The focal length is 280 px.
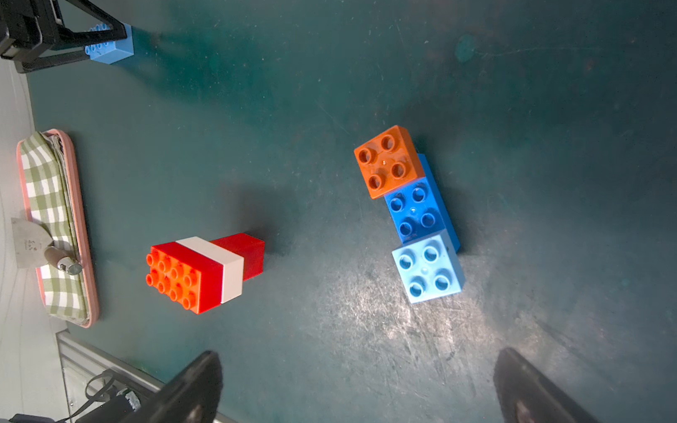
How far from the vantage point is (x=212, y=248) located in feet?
0.806

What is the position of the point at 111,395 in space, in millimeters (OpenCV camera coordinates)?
(-364, 275, 463)

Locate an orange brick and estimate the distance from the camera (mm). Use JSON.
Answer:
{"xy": [385, 160], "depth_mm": 170}

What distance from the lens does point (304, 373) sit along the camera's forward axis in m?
0.273

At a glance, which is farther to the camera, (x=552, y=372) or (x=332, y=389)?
(x=332, y=389)

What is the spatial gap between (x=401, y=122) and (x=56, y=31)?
32.2 centimetres

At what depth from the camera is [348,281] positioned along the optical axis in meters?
0.237

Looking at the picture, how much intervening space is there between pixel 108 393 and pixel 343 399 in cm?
44.4

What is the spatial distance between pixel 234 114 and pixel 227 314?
0.664 feet

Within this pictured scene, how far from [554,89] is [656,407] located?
0.173m

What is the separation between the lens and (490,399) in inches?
7.49

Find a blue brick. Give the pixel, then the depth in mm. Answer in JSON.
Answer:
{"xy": [417, 211], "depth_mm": 181}

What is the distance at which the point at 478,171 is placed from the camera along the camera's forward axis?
0.179 metres

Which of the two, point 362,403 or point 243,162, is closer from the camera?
point 362,403

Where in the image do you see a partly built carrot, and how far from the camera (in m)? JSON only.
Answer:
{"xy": [205, 267], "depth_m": 0.215}

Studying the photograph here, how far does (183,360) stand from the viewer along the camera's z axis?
1.230 ft

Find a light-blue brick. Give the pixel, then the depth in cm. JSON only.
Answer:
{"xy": [428, 267], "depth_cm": 16.2}

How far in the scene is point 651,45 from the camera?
134 millimetres

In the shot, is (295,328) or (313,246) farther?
(295,328)

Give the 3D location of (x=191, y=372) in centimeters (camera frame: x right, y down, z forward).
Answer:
(-4.8, 4.9, 9.4)

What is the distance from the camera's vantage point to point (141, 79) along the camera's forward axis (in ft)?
1.160
